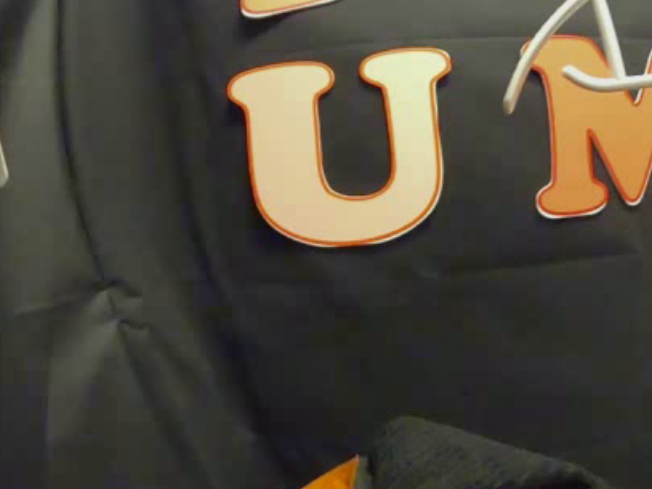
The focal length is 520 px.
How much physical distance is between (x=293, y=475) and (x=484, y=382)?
1.305 feet

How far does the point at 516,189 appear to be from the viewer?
71.4 cm

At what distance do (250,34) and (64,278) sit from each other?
1.668 ft

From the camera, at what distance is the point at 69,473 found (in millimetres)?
587

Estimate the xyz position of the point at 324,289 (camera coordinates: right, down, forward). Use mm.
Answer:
(-3, 79, 789)

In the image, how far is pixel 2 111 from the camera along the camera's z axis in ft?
2.023

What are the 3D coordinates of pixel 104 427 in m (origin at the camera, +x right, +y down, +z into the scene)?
(-0.332, 0.304, 0.664)

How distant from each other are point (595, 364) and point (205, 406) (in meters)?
0.642

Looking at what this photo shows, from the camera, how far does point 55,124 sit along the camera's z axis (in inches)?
28.20

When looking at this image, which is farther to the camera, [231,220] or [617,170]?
[231,220]

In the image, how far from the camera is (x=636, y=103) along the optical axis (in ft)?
2.134

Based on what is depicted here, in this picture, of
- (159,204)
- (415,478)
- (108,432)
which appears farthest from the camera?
(159,204)

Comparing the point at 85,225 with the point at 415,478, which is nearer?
the point at 415,478

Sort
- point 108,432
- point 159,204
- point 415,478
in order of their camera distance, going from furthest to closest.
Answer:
1. point 159,204
2. point 108,432
3. point 415,478

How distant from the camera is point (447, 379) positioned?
76.2 centimetres

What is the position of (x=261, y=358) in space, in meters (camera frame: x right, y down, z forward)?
(-0.109, 0.214, 0.827)

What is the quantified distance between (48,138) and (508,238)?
28.59 inches

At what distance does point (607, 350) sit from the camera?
70.6cm

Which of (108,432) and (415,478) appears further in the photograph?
(108,432)

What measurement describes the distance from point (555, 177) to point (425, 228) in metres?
0.215

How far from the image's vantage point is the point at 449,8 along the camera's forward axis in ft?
2.258

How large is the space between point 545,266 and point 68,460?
767mm

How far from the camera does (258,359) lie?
2.719ft
